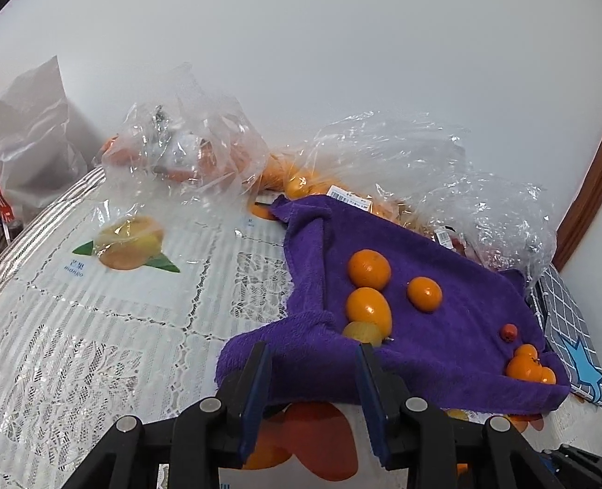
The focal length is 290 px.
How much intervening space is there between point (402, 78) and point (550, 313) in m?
0.446

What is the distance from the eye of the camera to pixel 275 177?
1.209 ft

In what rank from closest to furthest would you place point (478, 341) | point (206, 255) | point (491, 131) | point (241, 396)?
point (241, 396), point (206, 255), point (478, 341), point (491, 131)

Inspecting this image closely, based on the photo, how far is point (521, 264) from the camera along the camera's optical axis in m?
0.373

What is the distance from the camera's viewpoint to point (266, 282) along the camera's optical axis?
22.3cm

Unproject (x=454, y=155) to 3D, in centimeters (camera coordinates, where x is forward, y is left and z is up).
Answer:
(42.8, -26.3, 16.2)

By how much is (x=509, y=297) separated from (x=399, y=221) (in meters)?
0.207

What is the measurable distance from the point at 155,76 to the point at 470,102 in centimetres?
52.0

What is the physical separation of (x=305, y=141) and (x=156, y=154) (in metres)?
0.219

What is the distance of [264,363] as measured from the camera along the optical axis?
0.099 m

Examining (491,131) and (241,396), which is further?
(491,131)

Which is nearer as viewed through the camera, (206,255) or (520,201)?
(206,255)

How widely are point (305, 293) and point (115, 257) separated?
14.3 centimetres

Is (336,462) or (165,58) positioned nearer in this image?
(336,462)

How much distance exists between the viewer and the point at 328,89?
1.269 feet

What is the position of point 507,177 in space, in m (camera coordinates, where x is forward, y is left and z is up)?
(0.471, -0.426, 0.155)

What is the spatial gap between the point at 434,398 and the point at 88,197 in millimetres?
347

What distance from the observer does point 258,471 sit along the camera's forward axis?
10.2 centimetres

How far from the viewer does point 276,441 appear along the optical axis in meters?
0.118

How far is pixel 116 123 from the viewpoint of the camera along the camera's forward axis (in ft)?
1.228

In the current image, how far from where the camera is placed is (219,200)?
0.904 ft

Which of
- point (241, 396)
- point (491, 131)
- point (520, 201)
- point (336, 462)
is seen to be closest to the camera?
point (241, 396)

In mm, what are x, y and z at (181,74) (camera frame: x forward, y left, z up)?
(192, 99, 144)
